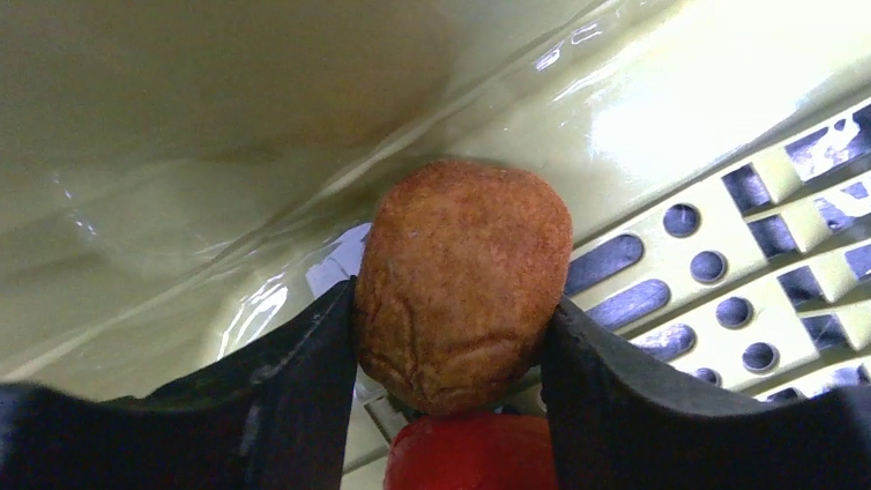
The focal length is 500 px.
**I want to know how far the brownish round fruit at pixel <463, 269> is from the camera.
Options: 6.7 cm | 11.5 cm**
11.5 cm

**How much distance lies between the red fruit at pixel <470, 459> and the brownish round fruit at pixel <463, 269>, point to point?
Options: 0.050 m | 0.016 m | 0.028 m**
0.050 m

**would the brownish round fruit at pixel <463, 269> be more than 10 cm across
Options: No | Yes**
No

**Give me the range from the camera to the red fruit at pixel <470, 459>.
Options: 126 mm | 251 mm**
126 mm

